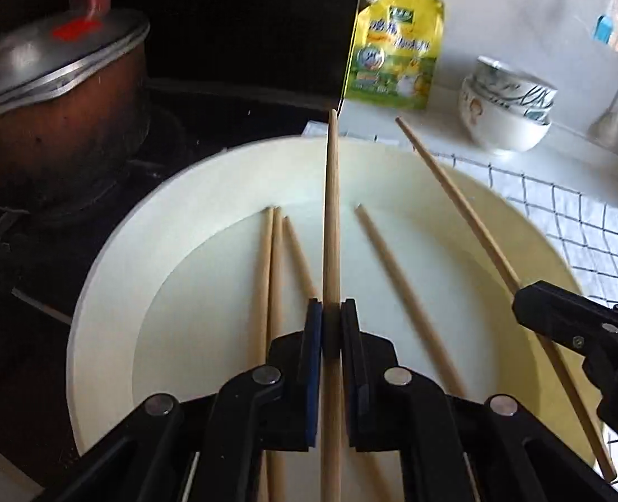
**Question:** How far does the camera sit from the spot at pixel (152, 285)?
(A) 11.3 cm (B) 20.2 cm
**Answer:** B

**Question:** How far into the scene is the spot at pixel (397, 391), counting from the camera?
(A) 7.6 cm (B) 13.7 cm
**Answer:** A

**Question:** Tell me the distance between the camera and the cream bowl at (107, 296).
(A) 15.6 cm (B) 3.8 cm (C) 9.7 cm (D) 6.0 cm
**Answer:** A

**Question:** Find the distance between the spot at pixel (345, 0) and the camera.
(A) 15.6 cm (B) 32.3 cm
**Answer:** B

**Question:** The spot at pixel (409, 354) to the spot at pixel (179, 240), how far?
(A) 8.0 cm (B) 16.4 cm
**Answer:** B

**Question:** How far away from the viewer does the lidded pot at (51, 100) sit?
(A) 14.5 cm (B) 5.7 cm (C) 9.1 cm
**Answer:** A

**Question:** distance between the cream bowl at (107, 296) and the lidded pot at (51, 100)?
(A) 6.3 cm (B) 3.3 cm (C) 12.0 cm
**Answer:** C

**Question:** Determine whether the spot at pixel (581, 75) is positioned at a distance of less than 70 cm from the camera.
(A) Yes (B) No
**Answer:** A

